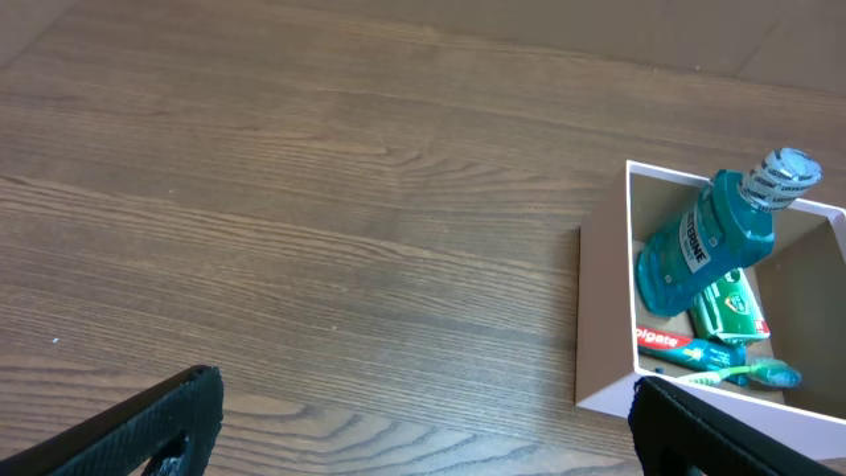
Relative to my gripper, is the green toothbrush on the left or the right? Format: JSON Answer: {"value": "right"}
